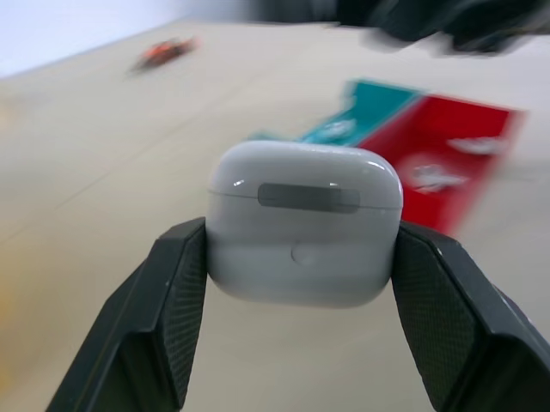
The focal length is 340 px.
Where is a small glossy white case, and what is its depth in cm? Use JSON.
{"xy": [304, 223], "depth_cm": 8.6}
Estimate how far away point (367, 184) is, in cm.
8.3
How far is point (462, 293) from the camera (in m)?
0.062
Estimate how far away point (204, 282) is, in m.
0.092
